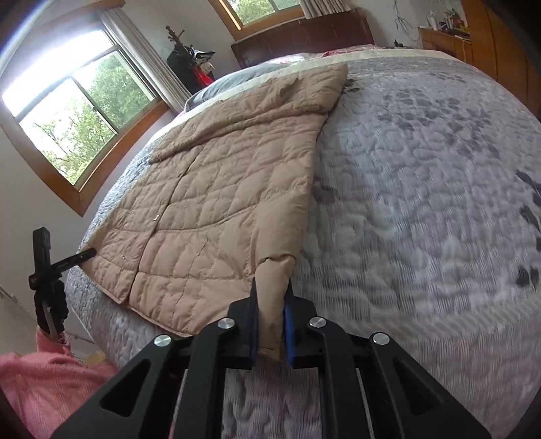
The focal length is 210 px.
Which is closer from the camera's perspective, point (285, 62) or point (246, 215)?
point (246, 215)

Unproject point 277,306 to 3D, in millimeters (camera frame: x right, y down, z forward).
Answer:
(3, 38, 97)

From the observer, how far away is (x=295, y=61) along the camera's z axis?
1.778m

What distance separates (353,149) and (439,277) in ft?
0.564

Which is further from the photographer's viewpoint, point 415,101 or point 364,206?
point 415,101

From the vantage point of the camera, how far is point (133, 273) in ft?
0.683

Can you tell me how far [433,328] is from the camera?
96 millimetres

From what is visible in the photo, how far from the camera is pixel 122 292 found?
0.195 metres

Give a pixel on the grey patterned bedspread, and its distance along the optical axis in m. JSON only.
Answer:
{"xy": [422, 185], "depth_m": 0.156}

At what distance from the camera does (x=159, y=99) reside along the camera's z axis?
177.5cm

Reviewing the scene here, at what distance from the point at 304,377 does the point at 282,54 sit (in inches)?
122.19

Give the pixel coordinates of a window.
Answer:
[67,111]

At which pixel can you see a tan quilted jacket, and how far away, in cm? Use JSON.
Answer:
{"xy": [219, 202], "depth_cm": 22.9}

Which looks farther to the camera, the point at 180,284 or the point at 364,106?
the point at 364,106

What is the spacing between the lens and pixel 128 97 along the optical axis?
1.497 meters

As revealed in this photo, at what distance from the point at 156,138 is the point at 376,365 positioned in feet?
3.567

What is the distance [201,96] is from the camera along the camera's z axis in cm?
107.9

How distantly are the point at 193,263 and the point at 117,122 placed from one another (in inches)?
86.47

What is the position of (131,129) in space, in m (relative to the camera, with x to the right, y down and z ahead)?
(-1.343, -0.967, 1.493)

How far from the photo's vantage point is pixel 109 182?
1.341m
